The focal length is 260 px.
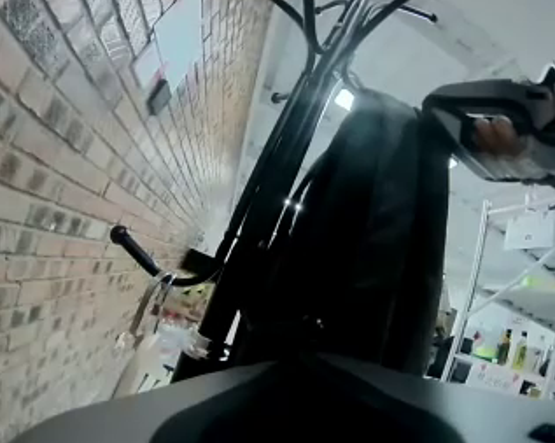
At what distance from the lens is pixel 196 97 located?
0.98 meters

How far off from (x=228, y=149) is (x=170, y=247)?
0.97m

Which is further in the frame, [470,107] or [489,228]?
[489,228]

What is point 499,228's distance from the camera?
54.59 inches

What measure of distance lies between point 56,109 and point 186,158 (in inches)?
34.94

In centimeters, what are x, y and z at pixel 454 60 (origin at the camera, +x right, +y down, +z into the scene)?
(115.5, -108.4, 140.1)

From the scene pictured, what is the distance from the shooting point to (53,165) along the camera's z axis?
1.376 feet

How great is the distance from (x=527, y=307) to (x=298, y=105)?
1.96m

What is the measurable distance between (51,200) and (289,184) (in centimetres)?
50.3

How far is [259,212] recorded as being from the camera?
273 mm

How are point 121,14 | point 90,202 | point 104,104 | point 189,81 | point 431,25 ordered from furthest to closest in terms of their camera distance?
point 431,25, point 189,81, point 90,202, point 104,104, point 121,14

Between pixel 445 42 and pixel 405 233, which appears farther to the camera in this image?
pixel 445 42

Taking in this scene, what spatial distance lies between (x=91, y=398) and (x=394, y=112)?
1.72 meters

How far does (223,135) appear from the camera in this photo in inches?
70.38

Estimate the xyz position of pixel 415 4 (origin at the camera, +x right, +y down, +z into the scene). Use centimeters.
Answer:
(80.8, -131.4, 121.9)

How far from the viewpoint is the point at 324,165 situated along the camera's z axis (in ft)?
0.73

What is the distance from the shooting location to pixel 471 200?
2.71m

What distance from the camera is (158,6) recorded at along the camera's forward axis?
46.6 centimetres

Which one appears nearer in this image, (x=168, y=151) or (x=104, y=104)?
(x=104, y=104)

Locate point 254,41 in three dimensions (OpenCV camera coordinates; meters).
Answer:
(-0.131, -0.988, 1.297)

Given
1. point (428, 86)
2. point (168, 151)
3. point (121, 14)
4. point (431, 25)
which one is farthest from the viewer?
point (428, 86)

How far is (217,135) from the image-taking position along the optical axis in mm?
1646

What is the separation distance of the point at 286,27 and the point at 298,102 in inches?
77.62
